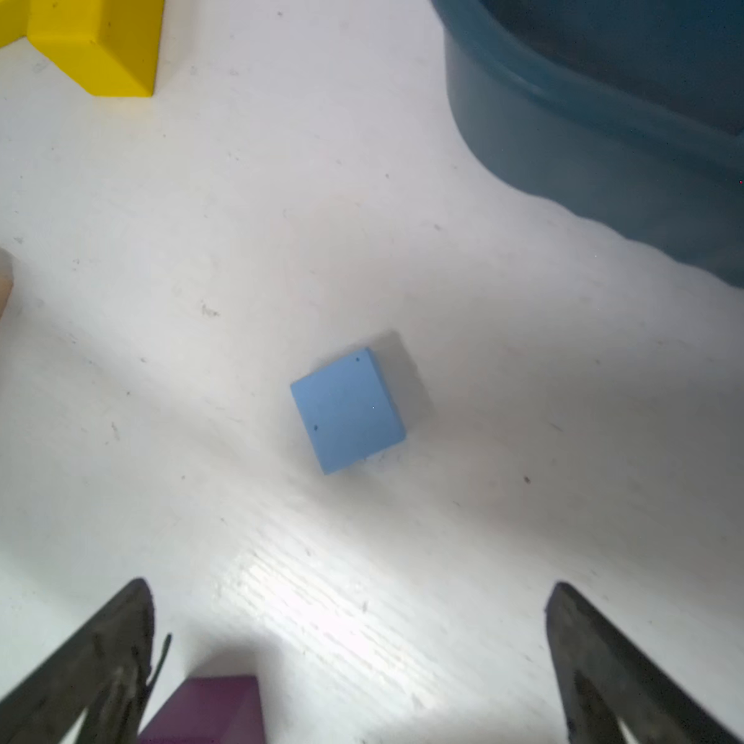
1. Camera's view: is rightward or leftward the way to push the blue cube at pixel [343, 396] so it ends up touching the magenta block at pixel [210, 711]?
Leftward.
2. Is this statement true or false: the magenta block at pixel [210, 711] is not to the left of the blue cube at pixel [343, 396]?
False.
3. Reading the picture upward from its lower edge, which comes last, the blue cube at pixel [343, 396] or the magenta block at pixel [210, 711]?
The blue cube.
